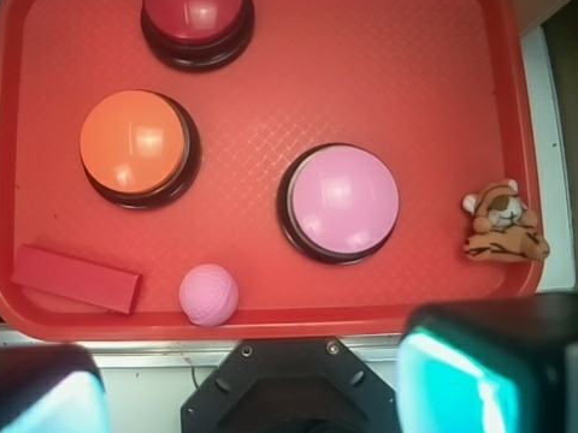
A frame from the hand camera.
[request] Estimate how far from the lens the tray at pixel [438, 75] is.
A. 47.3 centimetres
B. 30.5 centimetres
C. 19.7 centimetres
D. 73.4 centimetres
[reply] B. 30.5 centimetres
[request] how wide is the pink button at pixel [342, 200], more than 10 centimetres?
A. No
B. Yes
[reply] A. No
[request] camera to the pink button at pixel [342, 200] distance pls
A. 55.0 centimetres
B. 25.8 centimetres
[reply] B. 25.8 centimetres
